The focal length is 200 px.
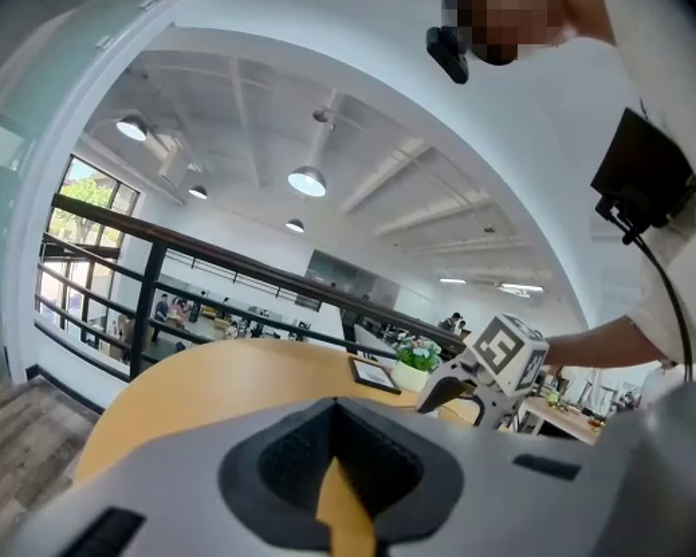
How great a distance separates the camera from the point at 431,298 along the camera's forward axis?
664.9cm

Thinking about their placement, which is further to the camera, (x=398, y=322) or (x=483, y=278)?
(x=483, y=278)

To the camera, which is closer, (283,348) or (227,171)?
(283,348)

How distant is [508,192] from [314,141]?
11.340 ft

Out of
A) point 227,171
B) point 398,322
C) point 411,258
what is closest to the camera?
point 398,322

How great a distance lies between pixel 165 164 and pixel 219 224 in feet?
8.463

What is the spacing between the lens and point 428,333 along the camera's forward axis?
1.051 m

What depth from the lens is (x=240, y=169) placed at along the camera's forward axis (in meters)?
4.724

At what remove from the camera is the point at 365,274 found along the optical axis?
632.0cm

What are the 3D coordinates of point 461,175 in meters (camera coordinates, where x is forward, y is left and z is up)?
(3.054, -1.917, 1.761)

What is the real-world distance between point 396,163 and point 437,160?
0.748m

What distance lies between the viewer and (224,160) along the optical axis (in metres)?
4.308

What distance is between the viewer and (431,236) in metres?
5.312

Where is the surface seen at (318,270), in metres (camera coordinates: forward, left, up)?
(5.933, 0.869, 0.246)

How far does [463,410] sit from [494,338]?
536mm

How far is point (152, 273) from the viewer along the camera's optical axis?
2.039 ft

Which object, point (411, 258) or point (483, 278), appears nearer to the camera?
point (483, 278)

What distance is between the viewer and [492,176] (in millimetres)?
1197

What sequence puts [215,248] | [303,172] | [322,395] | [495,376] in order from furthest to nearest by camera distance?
1. [303,172]
2. [215,248]
3. [322,395]
4. [495,376]

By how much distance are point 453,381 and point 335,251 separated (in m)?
5.818

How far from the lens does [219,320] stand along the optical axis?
15.987 feet

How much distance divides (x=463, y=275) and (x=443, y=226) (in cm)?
192.8

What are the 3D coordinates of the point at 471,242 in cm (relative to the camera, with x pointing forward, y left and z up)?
(445.2, -291.7, 89.9)
